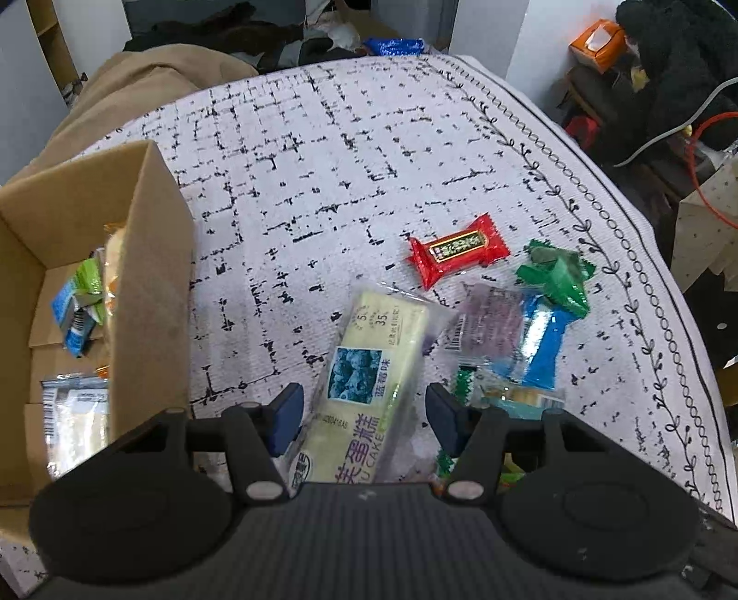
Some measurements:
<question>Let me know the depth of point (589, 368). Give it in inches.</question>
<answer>7.8 inches.</answer>
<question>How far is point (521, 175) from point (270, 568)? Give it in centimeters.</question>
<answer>31.0 centimeters.</answer>
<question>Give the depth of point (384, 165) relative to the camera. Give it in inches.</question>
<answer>10.3 inches.</answer>
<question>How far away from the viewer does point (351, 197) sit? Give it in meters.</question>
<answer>0.243 meters.</answer>
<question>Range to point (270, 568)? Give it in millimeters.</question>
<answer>39 millimeters.</answer>
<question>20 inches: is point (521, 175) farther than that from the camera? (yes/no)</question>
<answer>No.</answer>
